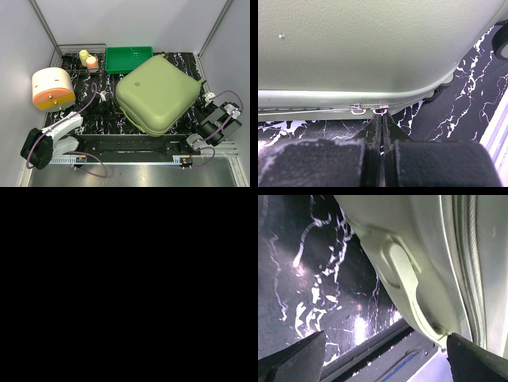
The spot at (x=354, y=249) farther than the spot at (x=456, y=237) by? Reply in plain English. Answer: I'd say 12.4 cm.
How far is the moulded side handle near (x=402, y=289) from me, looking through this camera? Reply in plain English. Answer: The moulded side handle near (x=402, y=289) sits about 15.9 cm away.
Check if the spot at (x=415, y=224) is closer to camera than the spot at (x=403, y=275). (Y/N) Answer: Y
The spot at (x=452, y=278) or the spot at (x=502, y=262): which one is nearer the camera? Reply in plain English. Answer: Looks like the spot at (x=502, y=262).
